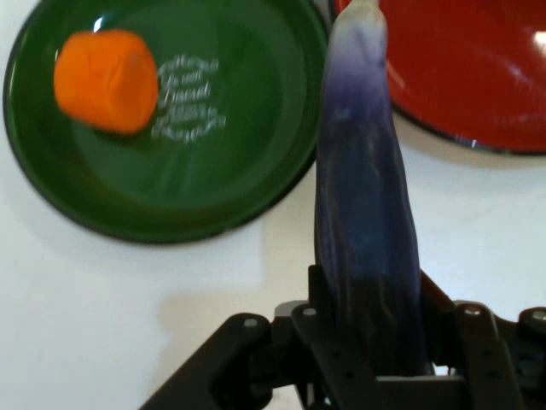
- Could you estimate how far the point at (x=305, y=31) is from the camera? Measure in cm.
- Around 35.5 cm.
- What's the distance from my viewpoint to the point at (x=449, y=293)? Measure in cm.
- The camera is 33.2 cm from the point at (x=449, y=293).
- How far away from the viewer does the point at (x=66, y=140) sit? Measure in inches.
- Roughly 14.6 in.
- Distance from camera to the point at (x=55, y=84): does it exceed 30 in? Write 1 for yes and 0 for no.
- 0
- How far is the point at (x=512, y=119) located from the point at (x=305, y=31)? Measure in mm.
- Approximately 152 mm.
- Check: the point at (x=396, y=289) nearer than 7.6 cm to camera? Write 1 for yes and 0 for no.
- 0
